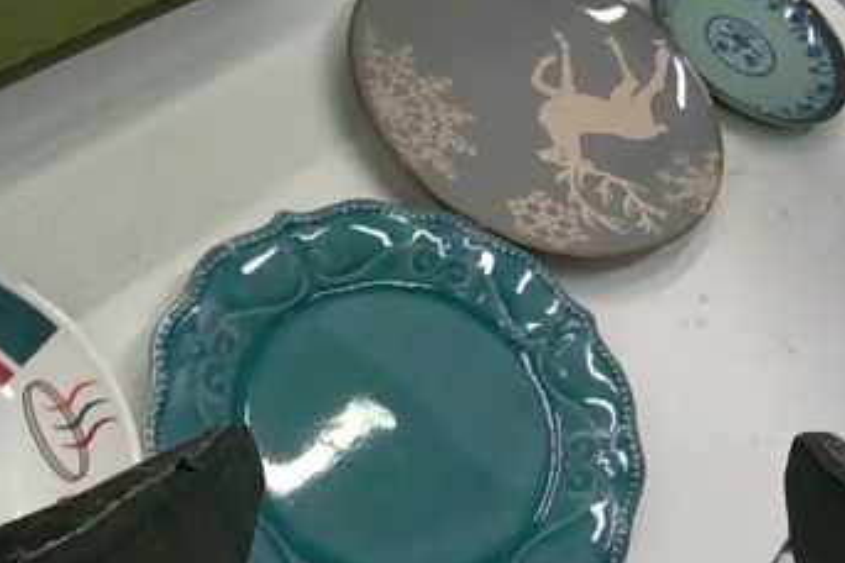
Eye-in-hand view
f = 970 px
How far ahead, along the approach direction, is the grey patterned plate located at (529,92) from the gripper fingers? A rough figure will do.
362mm.
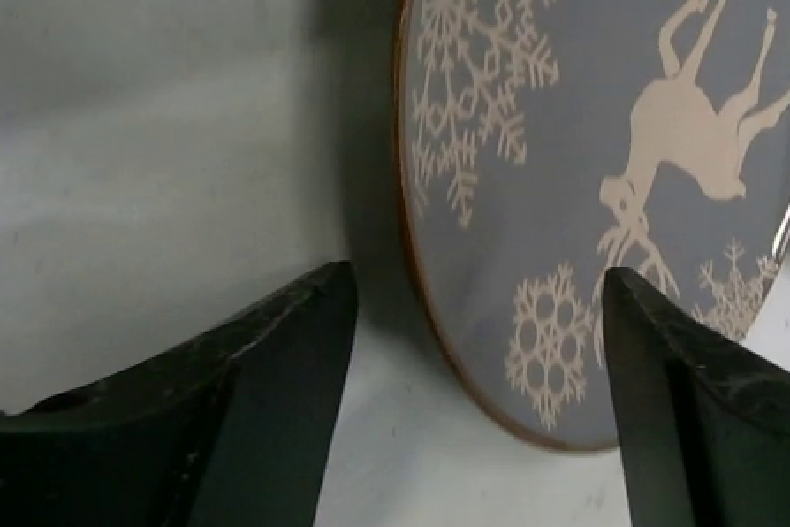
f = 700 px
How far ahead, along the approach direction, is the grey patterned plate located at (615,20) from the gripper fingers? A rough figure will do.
83mm.
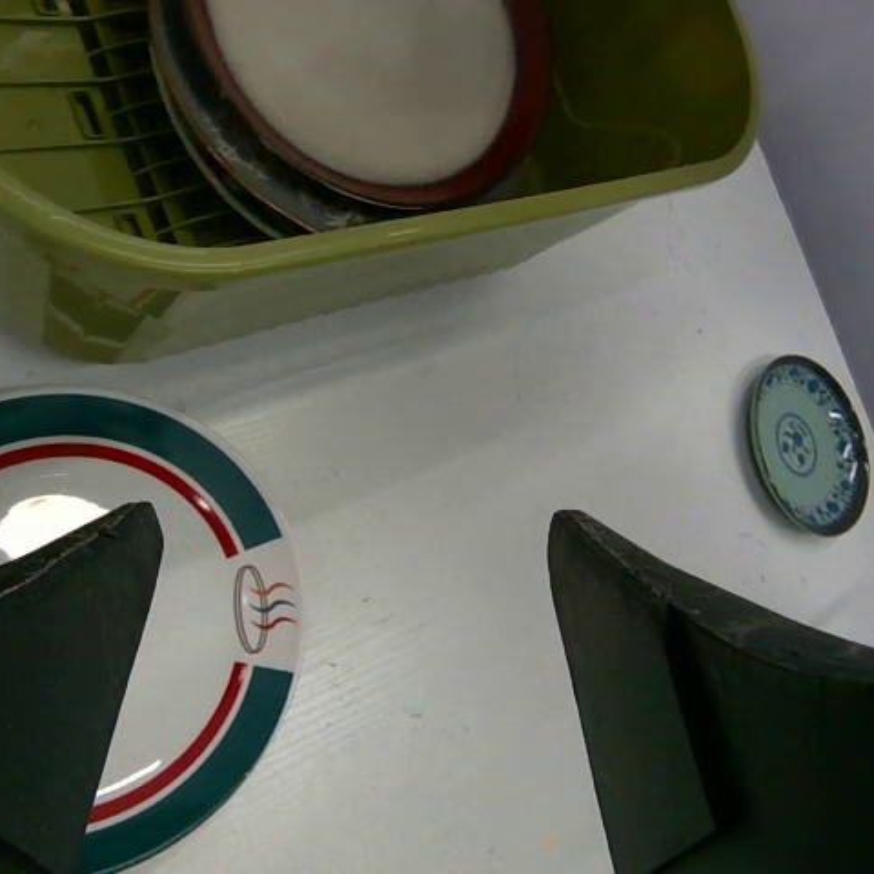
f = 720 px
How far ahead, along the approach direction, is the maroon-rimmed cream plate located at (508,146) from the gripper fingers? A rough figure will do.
279mm.
